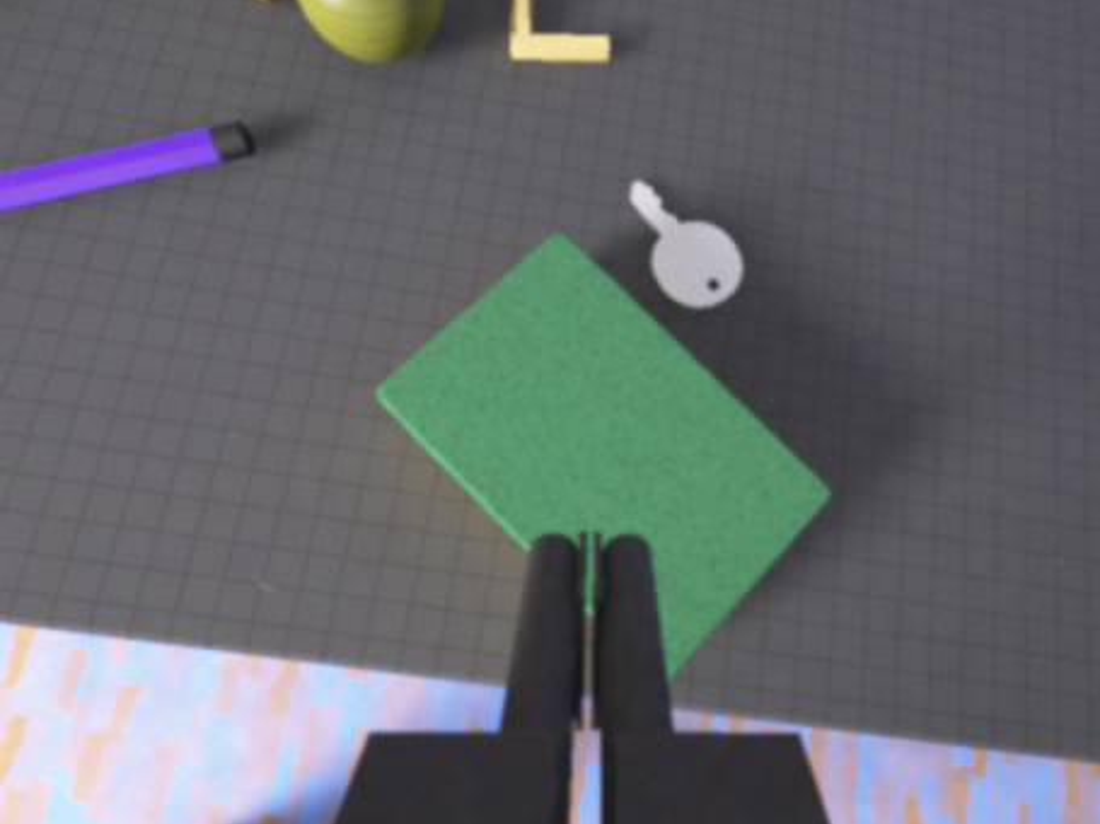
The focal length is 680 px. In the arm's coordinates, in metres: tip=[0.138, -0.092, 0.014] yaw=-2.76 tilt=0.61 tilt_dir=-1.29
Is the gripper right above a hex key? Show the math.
Hex key: pixel (525, 25)
Spot straight below the gripper: (574, 584)
Offset right in the image ≈ -0.018 m
Offset up in the image ≈ 0.165 m
Image right, in the arm's axes = (cos(yaw), sin(yaw)) = (cos(-2.76), sin(-2.76)) = (-0.928, -0.372)
Image up, in the arm's axes = (-sin(yaw), cos(yaw)) = (0.372, -0.928)
Move = offset right × image right + offset up × image up = -0.018 × (-0.928, -0.372) + 0.165 × (0.372, -0.928) = (0.078, -0.146) m
Goal = tip + move = (0.138, -0.092) + (0.078, -0.146) = (0.216, -0.238) m
Distance to move = √(0.078² + (-0.146)²) = 0.166 m
Lined up (within 0.02 m)? 0.166 ≥ 0.02, so no
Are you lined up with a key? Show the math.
Key: pixel (687, 257)
Spot straight below the gripper: (574, 584)
Offset right in the image ≈ 0.032 m
Offset up in the image ≈ 0.093 m
Image right, in the arm's axes = (cos(yaw), sin(yaw)) = (cos(-2.76), sin(-2.76)) = (-0.928, -0.372)
Image up, in the arm's axes = (-sin(yaw), cos(yaw)) = (0.372, -0.928)
Move = offset right × image right + offset up × image up = 0.032 × (-0.928, -0.372) + 0.093 × (0.372, -0.928) = (0.005, -0.098) m
Goal = tip + move = (0.138, -0.092) + (0.005, -0.098) = (0.143, -0.190) m
Distance to move = √(0.005² + (-0.098)²) = 0.098 m
Lined up (within 0.02 m)? 0.098 ≥ 0.02, so no
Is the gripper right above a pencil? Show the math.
Pencil: pixel (124, 165)
Spot straight below the gripper: (574, 584)
Offset right in the image ≈ -0.122 m
Offset up in the image ≈ 0.108 m
Image right, in the arm's axes = (cos(yaw), sin(yaw)) = (cos(-2.76), sin(-2.76)) = (-0.928, -0.372)
Image up, in the arm's axes = (-sin(yaw), cos(yaw)) = (0.372, -0.928)
Move = offset right × image right + offset up × image up = -0.122 × (-0.928, -0.372) + 0.108 × (0.372, -0.928) = (0.153, -0.055) m
Goal = tip + move = (0.138, -0.092) + (0.153, -0.055) = (0.291, -0.147) m
Distance to move = √(0.153² + (-0.055)²) = 0.163 m
Lined up (within 0.02 m)? 0.163 ≥ 0.02, so no
